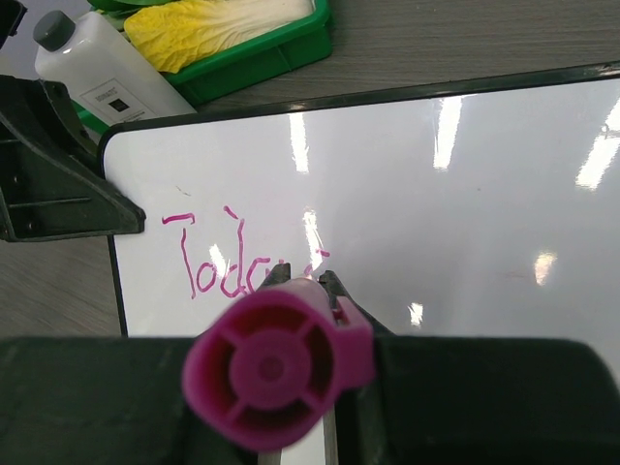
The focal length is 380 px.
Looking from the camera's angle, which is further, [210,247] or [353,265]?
[210,247]

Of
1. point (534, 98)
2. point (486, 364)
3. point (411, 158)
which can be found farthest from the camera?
point (411, 158)

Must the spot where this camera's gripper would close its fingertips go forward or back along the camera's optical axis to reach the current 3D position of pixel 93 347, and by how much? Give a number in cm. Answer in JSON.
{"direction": "back", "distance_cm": 11.5}

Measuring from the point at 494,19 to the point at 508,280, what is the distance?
1.111 ft

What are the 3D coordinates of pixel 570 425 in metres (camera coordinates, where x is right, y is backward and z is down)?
(0.021, -0.030, 0.016)

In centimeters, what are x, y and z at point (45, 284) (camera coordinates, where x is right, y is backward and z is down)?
(-33.7, -47.5, 6.6)

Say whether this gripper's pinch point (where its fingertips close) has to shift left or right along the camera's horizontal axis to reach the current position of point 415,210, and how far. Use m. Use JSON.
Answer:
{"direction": "right", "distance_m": 0.047}

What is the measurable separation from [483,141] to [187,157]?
0.150 m

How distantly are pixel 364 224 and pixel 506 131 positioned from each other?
68 millimetres

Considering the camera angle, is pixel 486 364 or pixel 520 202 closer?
pixel 486 364

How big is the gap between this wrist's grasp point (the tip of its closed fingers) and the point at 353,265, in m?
0.037

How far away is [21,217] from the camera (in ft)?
0.762

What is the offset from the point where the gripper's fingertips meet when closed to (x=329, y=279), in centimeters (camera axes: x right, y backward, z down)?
(0.9, 1.9, -0.2)

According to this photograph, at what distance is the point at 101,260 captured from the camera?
0.453 metres

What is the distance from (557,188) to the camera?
0.140 m

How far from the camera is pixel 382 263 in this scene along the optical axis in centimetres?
17.3

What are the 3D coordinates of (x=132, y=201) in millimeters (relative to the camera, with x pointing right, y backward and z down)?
(-112, -237, -19)

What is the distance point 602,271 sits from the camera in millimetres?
139

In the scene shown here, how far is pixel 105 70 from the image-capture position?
356 mm

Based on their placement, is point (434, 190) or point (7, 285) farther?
point (7, 285)

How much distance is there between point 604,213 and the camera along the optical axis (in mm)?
135

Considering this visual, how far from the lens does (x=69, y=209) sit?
23.4 cm

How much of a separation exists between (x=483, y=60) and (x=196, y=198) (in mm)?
314

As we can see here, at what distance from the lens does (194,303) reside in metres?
0.227

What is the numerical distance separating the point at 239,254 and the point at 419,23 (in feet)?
1.149

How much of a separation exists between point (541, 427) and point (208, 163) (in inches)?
7.71

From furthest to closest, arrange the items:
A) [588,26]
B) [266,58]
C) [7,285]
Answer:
1. [7,285]
2. [266,58]
3. [588,26]
